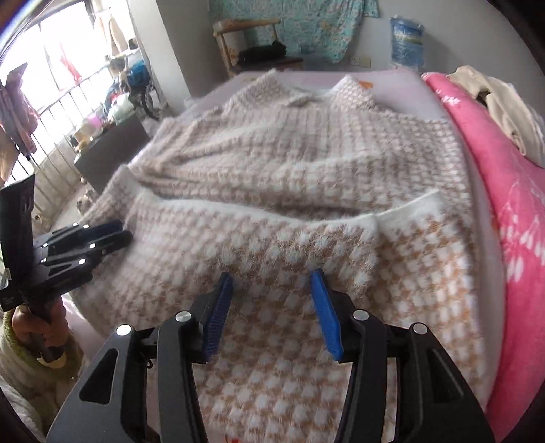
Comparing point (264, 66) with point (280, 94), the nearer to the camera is point (280, 94).
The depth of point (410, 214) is 5in.
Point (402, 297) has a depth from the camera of 4in.
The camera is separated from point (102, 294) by 6in.
